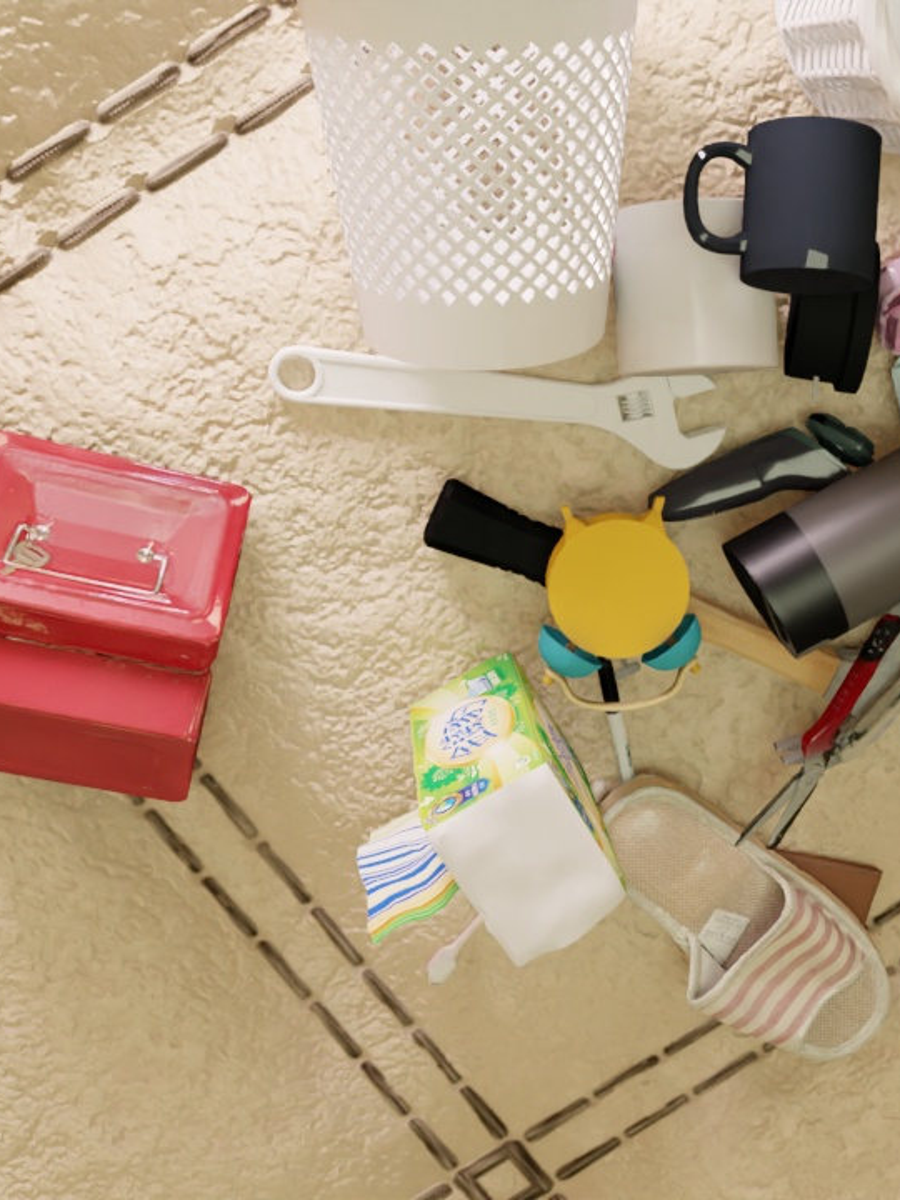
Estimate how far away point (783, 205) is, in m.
0.767
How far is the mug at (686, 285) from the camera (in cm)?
87.8
